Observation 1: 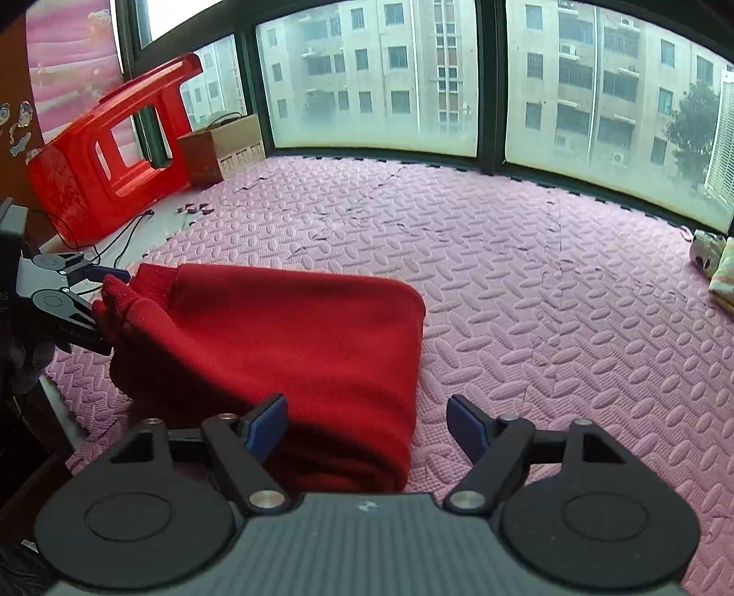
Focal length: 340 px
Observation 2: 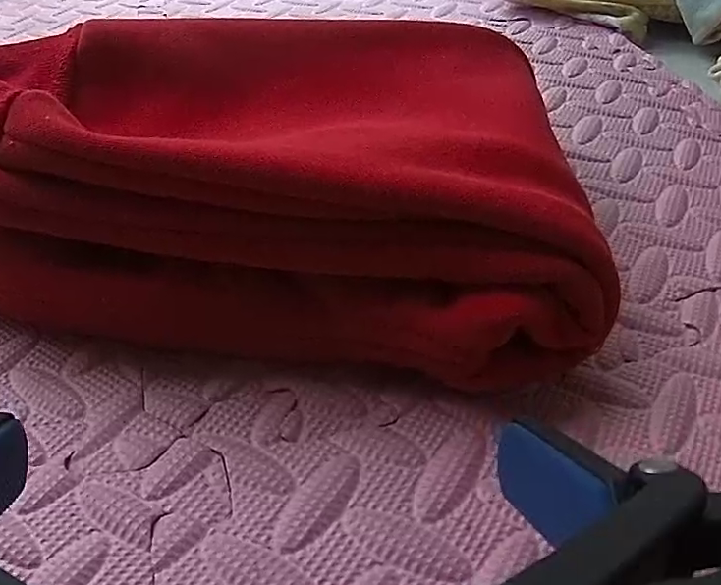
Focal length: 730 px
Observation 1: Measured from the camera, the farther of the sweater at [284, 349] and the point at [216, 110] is the point at [216, 110].
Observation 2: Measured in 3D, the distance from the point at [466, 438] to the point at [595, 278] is 58 millimetres.
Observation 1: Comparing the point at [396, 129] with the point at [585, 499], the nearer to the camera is the point at [585, 499].
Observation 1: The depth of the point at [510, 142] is 574 millimetres.
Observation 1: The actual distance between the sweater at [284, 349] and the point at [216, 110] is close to 979 millimetres.
